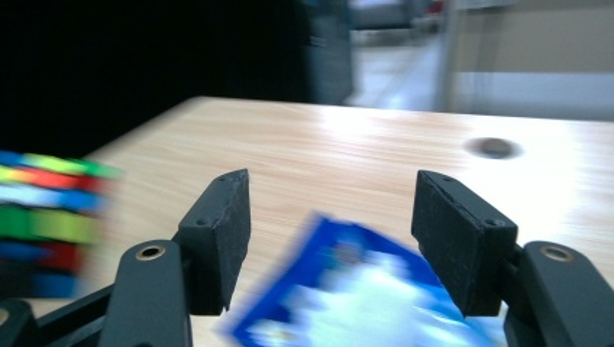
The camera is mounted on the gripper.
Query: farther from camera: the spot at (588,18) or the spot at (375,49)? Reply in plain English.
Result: Of the pair the spot at (588,18) and the spot at (375,49), the one farther out is the spot at (375,49).
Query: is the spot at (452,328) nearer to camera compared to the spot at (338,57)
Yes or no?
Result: Yes.
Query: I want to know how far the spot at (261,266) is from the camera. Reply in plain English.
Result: The spot at (261,266) has a depth from the camera of 27.0 centimetres.
